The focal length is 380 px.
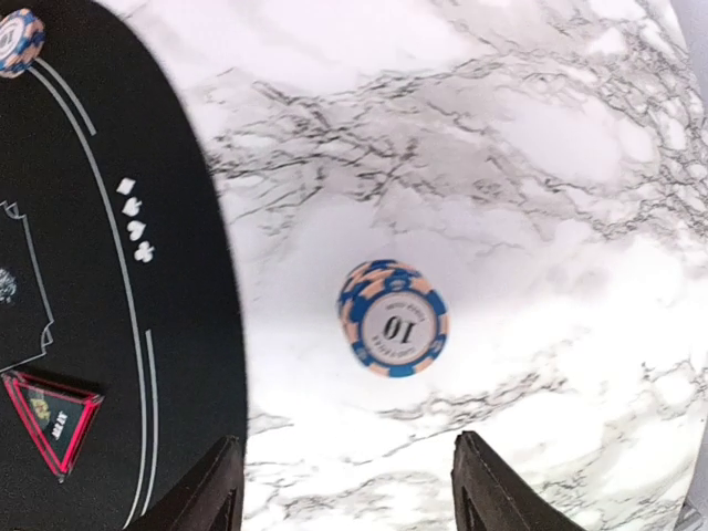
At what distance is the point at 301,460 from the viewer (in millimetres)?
166

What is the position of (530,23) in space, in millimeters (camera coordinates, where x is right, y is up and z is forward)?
(101, 130, 163)

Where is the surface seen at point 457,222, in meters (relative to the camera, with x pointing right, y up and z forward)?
(0.050, 0.018, 0.165)

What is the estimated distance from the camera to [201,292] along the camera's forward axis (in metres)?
0.158

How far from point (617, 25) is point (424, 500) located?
0.997 ft

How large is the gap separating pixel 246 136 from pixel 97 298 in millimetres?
104

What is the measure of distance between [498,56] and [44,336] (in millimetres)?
274

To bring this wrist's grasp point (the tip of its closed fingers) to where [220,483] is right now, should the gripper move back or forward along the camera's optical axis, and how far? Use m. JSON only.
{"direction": "back", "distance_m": 0.018}

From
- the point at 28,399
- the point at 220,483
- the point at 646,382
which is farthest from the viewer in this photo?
the point at 646,382

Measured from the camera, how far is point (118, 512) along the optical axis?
160 millimetres

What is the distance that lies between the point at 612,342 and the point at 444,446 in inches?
4.31

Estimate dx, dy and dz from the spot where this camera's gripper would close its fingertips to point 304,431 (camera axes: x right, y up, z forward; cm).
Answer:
(-2.0, -2.7, 7.2)

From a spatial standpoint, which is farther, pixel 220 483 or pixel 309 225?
pixel 309 225

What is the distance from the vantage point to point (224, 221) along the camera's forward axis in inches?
6.24

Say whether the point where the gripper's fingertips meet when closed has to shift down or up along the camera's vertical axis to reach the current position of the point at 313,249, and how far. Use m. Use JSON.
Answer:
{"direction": "up", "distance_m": 0.057}

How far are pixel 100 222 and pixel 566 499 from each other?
0.302m

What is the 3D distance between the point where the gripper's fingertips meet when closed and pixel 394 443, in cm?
8.5

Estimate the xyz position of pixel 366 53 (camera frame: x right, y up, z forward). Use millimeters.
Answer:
(10, 97, 159)

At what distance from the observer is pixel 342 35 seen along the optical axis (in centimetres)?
15.8

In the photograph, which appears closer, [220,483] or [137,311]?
[220,483]

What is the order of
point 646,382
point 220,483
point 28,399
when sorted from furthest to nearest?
point 646,382, point 28,399, point 220,483

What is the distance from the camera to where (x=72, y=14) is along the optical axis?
0.479 ft

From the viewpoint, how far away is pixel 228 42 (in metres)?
0.156

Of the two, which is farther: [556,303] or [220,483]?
[556,303]

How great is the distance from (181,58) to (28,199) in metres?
0.109

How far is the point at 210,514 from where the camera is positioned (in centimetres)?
6.8

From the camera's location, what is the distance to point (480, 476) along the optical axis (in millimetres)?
73
